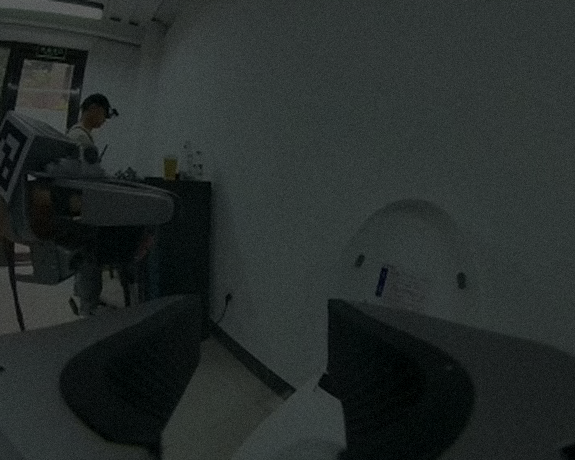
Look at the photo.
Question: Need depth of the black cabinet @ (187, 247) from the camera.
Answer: 138.5 centimetres

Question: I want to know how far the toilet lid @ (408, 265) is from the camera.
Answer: 61.4 centimetres

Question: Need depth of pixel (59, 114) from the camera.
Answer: 190.8 centimetres

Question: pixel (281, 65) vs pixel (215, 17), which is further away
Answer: pixel (215, 17)

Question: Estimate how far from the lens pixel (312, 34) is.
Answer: 78.4 centimetres

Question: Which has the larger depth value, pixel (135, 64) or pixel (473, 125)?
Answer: pixel (135, 64)

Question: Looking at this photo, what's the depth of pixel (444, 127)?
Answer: 55.7 centimetres

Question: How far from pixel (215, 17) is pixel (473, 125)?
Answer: 174.2 centimetres

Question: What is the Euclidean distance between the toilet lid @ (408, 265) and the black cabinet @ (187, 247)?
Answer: 118.0 centimetres

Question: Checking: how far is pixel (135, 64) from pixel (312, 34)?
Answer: 265.2 centimetres

